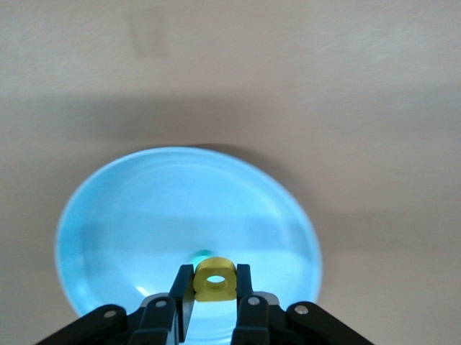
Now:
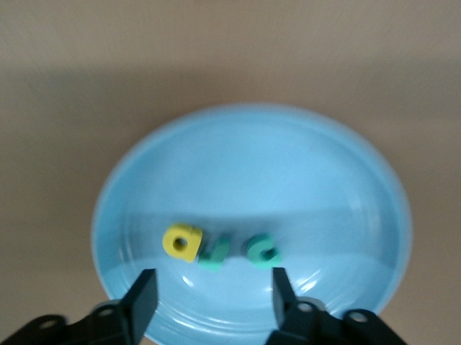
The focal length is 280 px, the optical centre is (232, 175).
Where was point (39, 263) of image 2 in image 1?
[13, 258]
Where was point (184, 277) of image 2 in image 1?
[133, 273]
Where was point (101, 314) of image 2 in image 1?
on the gripper
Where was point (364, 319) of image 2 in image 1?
on the gripper
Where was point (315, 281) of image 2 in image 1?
hidden
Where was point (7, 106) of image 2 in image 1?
out of view
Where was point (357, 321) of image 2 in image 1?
on the gripper
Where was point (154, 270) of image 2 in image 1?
on the gripper
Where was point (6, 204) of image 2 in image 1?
out of view
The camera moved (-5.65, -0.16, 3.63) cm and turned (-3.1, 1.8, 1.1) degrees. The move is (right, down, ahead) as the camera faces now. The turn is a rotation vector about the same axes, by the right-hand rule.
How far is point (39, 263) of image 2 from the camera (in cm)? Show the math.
Match in image 1: (13, 258)
Lens distortion: small
With the camera's turn undone = (13, 258) rotated by (3.1, -1.8, -1.1) degrees = (3, 248)
Shift in x = 3 - 39 = -36 px
Pixels from centre = 3 - 232 = -229 px
Depth = (focal length * move right - pixels from centre * move ahead) / shift = (280 * (-5.65) - (-229) * 3.63) / (-36) = (-1582 - (-831.27)) / (-36) = -750.73 / (-36) = 20.9 cm
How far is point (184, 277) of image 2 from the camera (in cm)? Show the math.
Match in image 1: (133, 273)
Lens distortion: small
With the camera's turn undone = (133, 273) rotated by (3.1, -1.8, -1.1) degrees = (127, 259)
Shift in x = 127 - 184 = -57 px
Pixels from centre = 127 - 232 = -105 px
Depth = (focal length * move right - pixels from centre * move ahead) / shift = (280 * (-5.65) - (-105) * 3.63) / (-57) = (-1582 - (-381.15)) / (-57) = -1200.85 / (-57) = 21.1 cm
